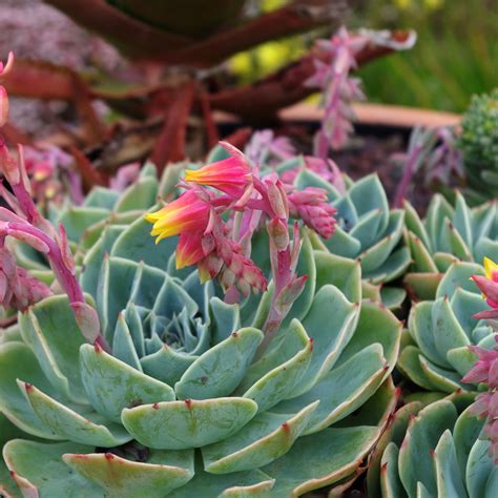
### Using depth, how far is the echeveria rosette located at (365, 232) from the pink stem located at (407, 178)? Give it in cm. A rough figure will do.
9 cm

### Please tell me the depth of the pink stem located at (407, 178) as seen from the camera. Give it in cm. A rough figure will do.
56 cm

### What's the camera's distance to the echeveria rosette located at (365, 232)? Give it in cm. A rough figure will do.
47 cm

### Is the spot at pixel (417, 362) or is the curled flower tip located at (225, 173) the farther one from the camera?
the spot at pixel (417, 362)

